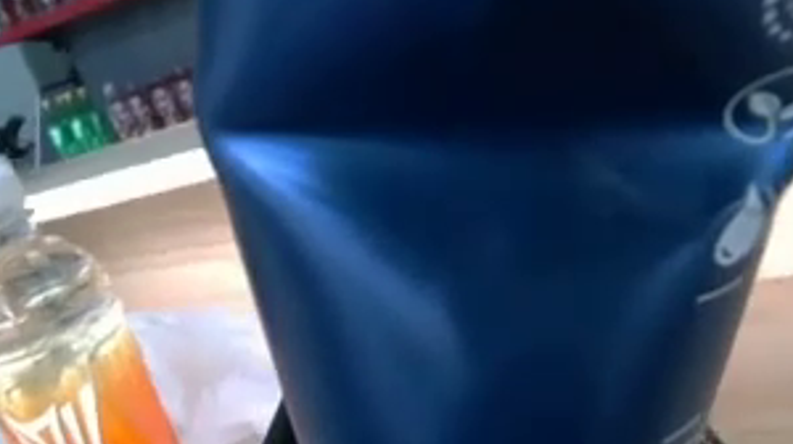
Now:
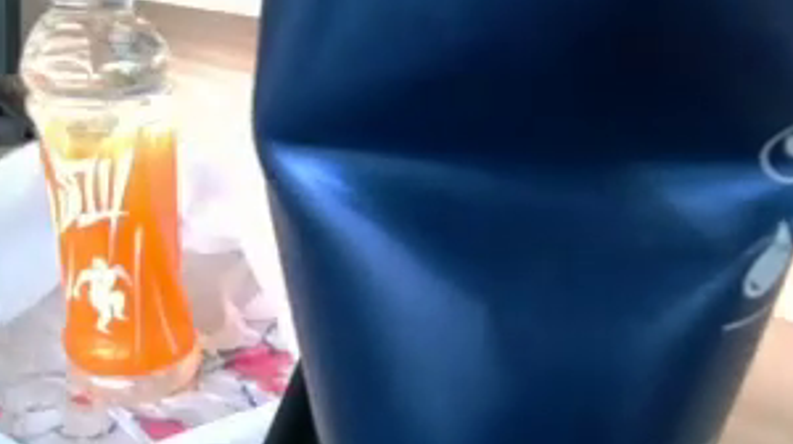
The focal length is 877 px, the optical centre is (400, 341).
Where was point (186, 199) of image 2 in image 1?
[176, 403]
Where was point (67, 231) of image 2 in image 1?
out of view
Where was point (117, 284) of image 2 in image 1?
out of view
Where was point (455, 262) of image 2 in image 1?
on the gripper
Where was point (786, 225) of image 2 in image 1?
on the gripper
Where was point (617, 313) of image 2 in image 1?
on the gripper
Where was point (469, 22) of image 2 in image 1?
on the gripper
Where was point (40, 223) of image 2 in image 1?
out of view
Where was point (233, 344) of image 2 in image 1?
out of view
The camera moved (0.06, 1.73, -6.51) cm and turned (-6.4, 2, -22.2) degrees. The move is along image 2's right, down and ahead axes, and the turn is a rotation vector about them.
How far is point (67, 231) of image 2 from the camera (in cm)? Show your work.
In image 1: out of view, so can't triangulate
Depth by eye ≈ 41.8 cm
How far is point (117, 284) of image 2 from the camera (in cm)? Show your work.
In image 1: out of view, so can't triangulate
Depth by eye ≈ 42.6 cm
